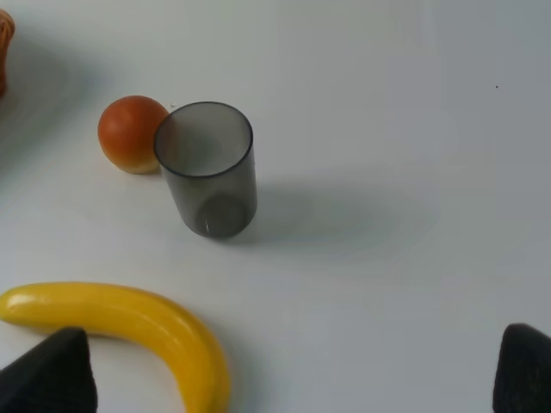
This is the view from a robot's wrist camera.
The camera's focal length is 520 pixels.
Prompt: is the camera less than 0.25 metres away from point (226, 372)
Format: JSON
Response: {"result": false}

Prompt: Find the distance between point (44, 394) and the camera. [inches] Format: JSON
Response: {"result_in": 3.9}

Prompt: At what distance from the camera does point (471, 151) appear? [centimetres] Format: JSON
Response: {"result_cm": 47.7}

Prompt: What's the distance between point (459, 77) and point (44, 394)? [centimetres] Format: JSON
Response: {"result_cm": 51.6}

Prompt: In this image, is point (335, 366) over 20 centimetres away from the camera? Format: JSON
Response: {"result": true}

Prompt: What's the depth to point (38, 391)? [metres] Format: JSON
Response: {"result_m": 0.096}

